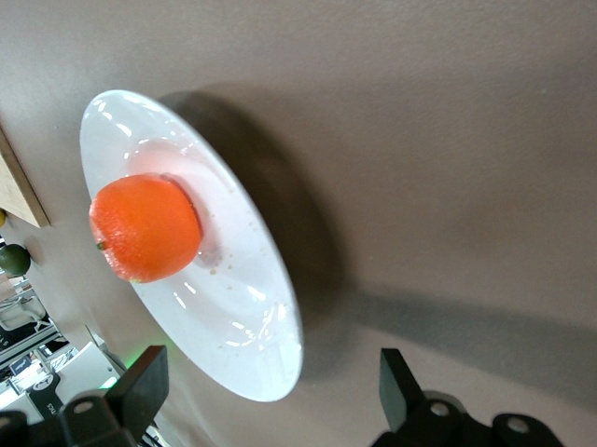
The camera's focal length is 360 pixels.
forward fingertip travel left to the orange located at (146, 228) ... 53 mm.
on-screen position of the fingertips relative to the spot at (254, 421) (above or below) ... Above.
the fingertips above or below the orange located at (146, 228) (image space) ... Below.
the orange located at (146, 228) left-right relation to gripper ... Left.
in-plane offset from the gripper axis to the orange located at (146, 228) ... 79 mm left, 52 mm up.
